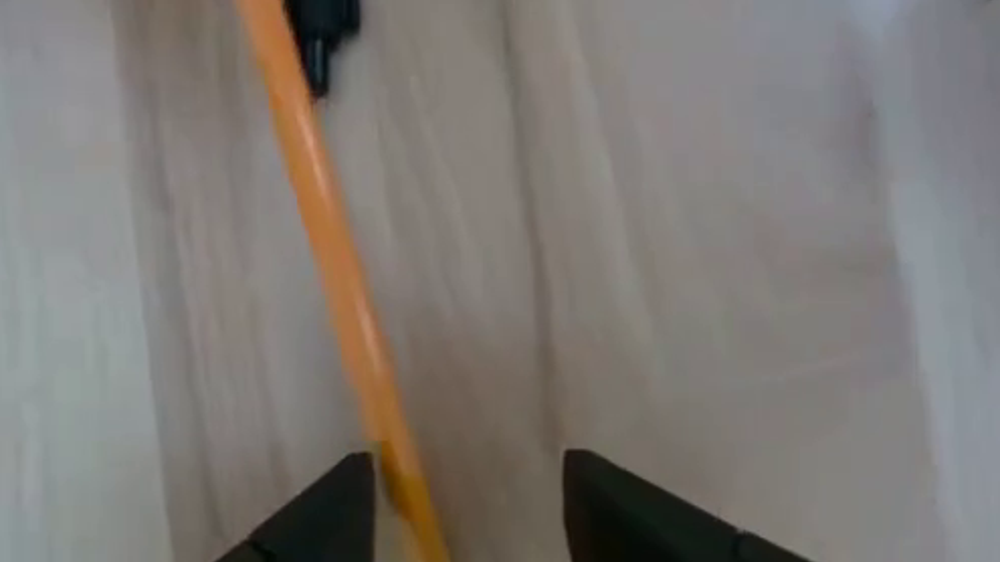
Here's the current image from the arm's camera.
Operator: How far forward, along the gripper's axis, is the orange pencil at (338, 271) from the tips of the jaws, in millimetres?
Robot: 19
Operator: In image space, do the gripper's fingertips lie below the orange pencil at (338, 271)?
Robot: yes
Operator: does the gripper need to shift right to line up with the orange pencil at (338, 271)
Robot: no
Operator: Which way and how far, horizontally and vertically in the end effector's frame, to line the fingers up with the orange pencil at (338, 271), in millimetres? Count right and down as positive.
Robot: -22, -30
